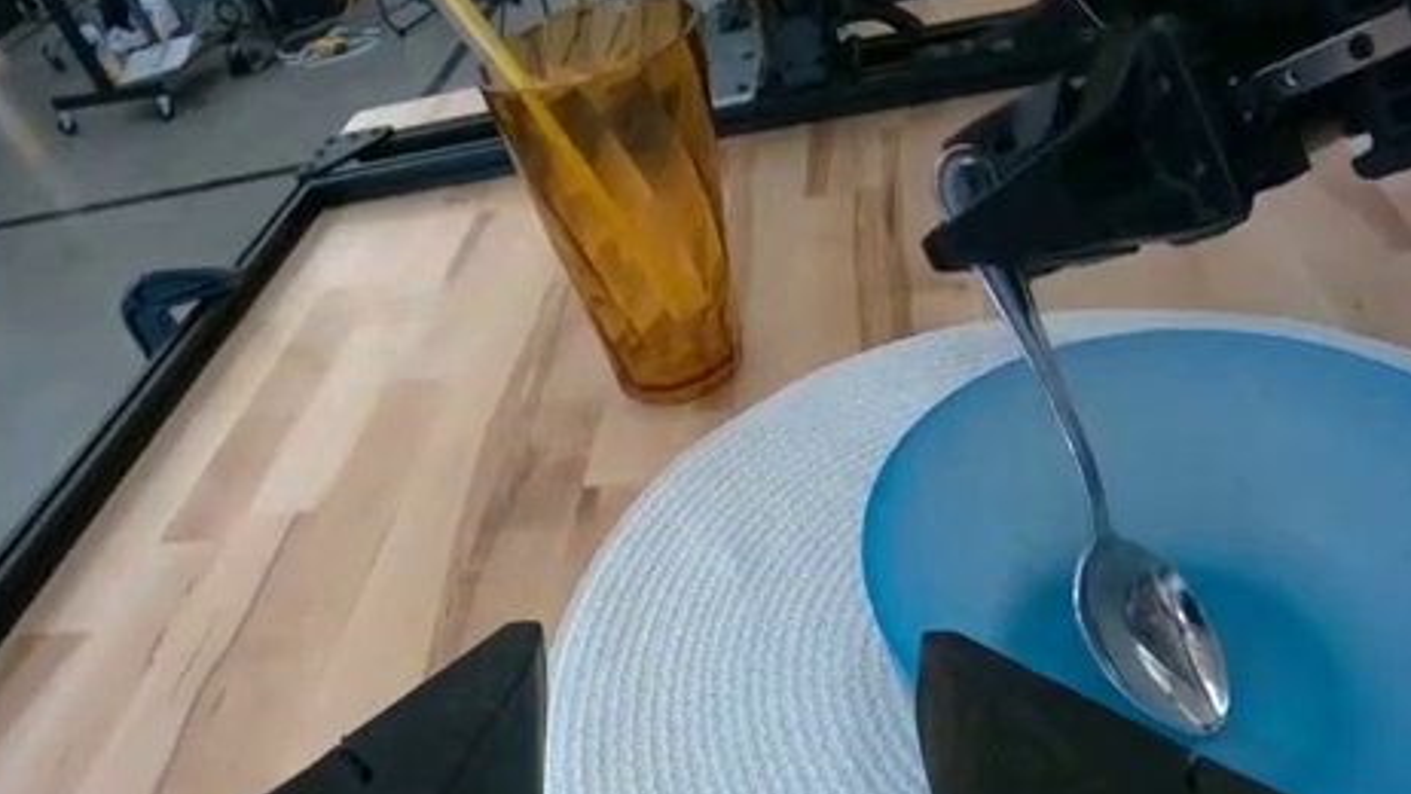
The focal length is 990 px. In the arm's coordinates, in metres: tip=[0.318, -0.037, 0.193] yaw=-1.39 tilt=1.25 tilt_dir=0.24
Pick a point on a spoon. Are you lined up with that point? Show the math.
Spoon: pixel (1152, 633)
Spot straight below the gripper: below the picture
Error right in the picture: about 0.113 m
Error up in the picture: about 0.136 m
Picture right, in the arm's axes = (cos(yaw), sin(yaw)) = (cos(-1.39), sin(-1.39)) = (0.180, -0.984)
Picture up, in the arm's axes = (-sin(yaw), cos(yaw)) = (0.984, 0.180)
Move = error right * picture right + error up * picture up = 0.113 * (0.180, -0.984) + 0.136 * (0.984, 0.180) = (0.154, -0.087) m
Goal = tip + move = (0.318, -0.037) + (0.154, -0.087) = (0.472, -0.124) m
Length of the move = sqrt(0.154^2 + (-0.087)^2) = 0.177 m
Lined up (within 0.02 m)? 0.177 >= 0.02, so no
